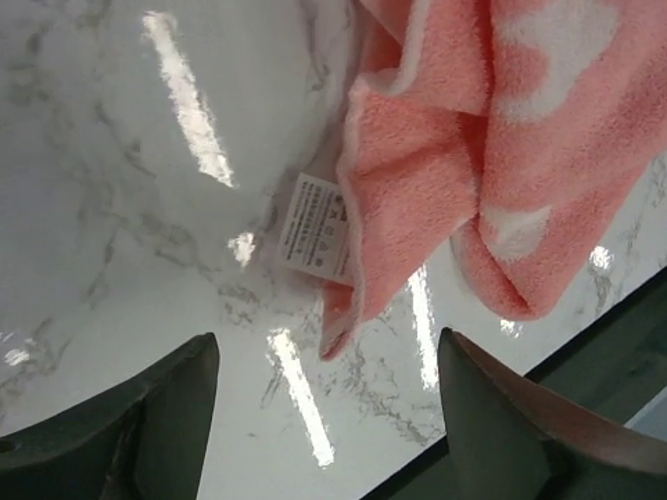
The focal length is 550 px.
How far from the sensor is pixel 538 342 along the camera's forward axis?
11.95 inches

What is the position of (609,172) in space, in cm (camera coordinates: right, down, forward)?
(10.1, -2.8, 20.0)

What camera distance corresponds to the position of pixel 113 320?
6.43 inches

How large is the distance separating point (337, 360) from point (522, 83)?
12.5 cm

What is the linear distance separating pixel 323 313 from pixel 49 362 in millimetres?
87

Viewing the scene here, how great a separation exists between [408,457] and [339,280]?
13.7 centimetres

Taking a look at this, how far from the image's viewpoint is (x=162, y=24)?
0.473 feet

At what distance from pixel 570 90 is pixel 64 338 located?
168 millimetres

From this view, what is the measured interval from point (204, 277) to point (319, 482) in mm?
123

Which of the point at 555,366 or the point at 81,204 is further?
the point at 555,366

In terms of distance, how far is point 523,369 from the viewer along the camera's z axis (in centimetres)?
30.5

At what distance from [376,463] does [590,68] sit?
0.193 meters

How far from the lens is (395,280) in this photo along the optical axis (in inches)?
7.48

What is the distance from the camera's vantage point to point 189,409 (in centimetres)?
11.7

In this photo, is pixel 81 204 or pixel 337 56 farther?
pixel 337 56

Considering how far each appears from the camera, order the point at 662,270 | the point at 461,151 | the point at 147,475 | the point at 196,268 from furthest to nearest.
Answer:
1. the point at 662,270
2. the point at 461,151
3. the point at 196,268
4. the point at 147,475

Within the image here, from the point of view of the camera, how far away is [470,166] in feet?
0.657

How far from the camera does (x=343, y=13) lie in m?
0.171

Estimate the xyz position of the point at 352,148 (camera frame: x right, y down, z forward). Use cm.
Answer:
(0.6, -3.3, 17.8)

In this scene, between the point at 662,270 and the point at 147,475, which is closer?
the point at 147,475

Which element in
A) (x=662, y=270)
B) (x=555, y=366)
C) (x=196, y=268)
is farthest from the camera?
(x=662, y=270)

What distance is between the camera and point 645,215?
0.318 m

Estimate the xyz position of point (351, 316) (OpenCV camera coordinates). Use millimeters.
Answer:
(6, 21, 174)
